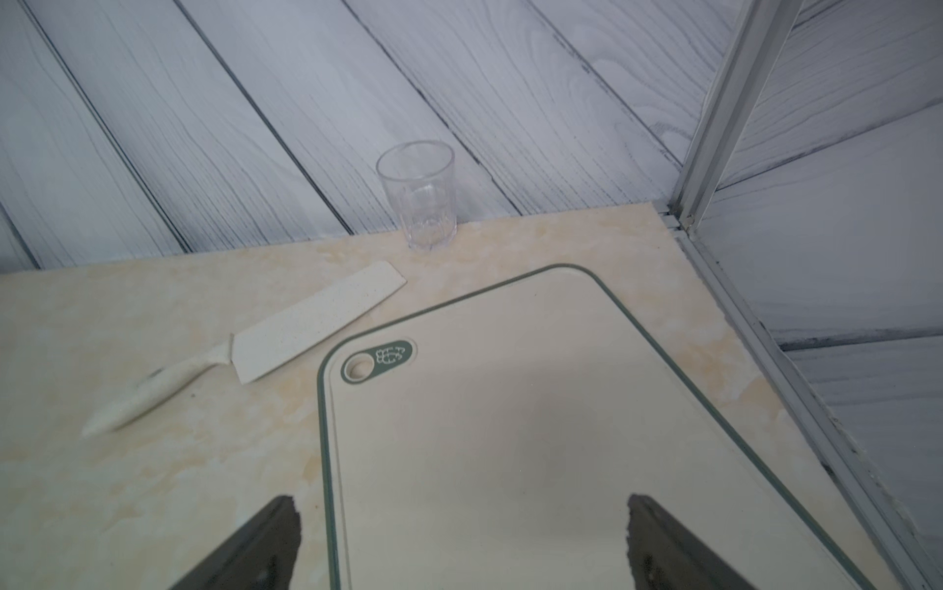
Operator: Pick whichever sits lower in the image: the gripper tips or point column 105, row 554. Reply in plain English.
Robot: Point column 105, row 554 is lower in the image.
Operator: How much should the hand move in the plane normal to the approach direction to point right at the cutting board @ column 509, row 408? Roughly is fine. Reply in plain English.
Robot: Shift 31 mm right and 94 mm down.
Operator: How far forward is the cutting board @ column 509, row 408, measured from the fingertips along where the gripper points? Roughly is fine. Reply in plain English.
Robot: Roughly 133 mm.
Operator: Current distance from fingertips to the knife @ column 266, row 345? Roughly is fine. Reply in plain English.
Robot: About 294 mm straight-line.
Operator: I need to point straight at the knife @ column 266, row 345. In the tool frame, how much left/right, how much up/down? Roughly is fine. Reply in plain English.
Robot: Shift 194 mm left and 87 mm down.
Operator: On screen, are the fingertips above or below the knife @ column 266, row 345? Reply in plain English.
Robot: The fingertips appear below the knife @ column 266, row 345 in the frame.
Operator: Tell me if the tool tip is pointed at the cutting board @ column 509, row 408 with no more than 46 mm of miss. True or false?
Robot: False
